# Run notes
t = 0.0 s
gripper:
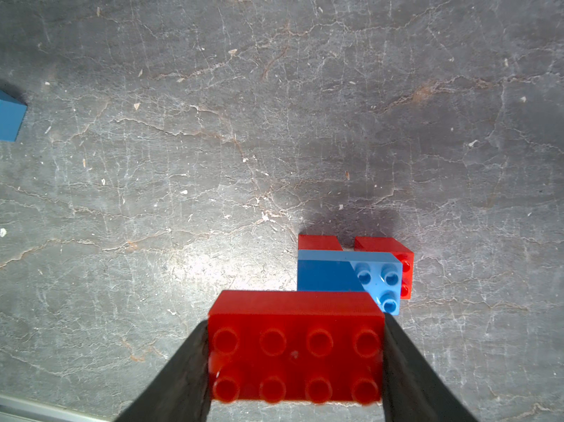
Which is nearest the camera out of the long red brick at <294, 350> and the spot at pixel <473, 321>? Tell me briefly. The closer one is the long red brick at <294, 350>.
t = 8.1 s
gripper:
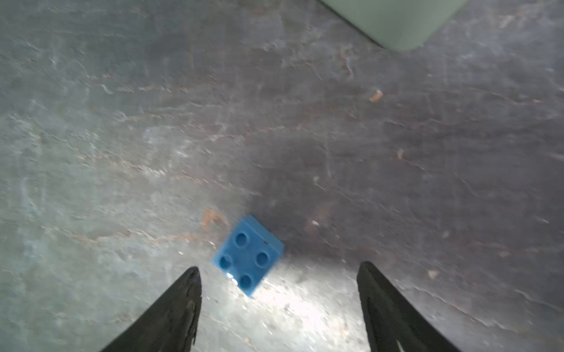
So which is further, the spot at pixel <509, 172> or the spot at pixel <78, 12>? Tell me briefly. That's the spot at pixel <78, 12>.
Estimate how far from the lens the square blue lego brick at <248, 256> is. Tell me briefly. Around 121 mm.
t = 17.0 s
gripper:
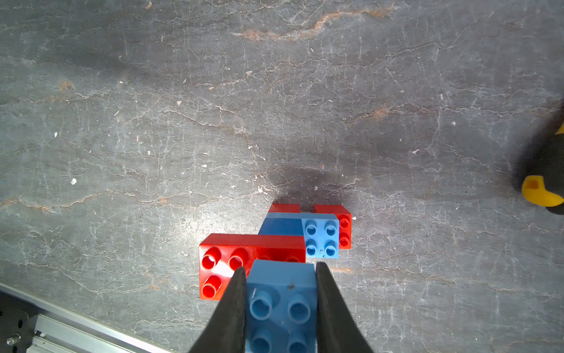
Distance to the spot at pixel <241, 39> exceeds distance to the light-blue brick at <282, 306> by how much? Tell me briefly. 144 mm, approximately.
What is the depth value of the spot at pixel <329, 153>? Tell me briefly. I'd estimate 226 mm.
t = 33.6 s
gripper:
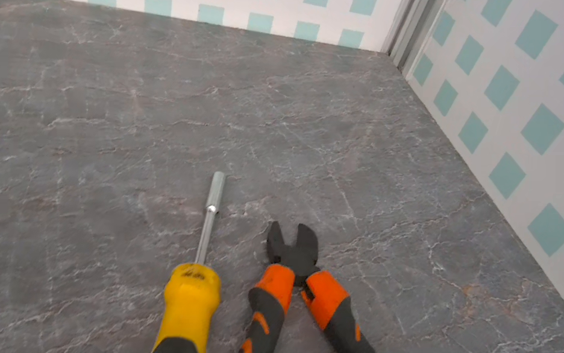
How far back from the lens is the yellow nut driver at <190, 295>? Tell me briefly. That's 178 mm.
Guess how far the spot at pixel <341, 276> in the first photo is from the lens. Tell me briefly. Somewhere near 136 mm.
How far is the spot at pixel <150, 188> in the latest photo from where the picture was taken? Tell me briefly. About 251 mm.
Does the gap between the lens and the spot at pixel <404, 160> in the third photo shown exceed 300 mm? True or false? False
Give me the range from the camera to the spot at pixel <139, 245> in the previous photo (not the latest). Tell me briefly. Its depth is about 247 mm.
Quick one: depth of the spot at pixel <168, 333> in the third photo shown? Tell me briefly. 248 mm or so.
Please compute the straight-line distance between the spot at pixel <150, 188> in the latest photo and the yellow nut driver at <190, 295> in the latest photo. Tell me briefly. ~95 mm
